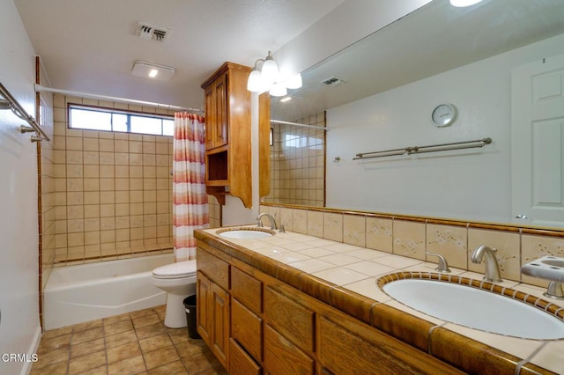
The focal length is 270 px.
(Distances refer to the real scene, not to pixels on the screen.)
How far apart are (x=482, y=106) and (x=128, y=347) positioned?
8.53 feet

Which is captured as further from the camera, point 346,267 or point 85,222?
point 85,222

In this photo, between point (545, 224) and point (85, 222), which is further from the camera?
point (85, 222)

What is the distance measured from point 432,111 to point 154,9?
1.62 m

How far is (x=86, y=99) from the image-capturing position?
3195 mm

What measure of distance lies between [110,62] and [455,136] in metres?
2.55

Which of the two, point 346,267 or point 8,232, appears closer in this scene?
point 346,267

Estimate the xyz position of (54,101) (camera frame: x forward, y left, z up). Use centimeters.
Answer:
(301, 252, 95)

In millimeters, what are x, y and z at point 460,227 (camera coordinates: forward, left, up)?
(1034, -678, -152)

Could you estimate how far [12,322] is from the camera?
145 cm

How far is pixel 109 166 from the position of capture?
3320 millimetres

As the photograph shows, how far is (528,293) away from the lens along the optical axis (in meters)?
0.77

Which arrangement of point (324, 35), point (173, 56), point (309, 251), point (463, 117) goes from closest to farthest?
point (463, 117) < point (309, 251) < point (324, 35) < point (173, 56)

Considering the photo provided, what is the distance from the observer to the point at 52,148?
290 centimetres

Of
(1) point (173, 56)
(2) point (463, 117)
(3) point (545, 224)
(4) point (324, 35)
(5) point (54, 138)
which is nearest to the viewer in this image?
(3) point (545, 224)

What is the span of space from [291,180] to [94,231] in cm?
266

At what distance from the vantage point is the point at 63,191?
307 cm

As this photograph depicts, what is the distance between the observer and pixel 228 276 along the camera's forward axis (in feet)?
4.92

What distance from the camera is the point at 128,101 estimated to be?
7.75 ft

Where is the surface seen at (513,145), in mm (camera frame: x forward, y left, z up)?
(903, -767, 139)

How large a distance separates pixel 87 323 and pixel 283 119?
8.04 ft

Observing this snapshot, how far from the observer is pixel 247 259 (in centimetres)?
132

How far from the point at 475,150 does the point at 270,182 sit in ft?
4.75
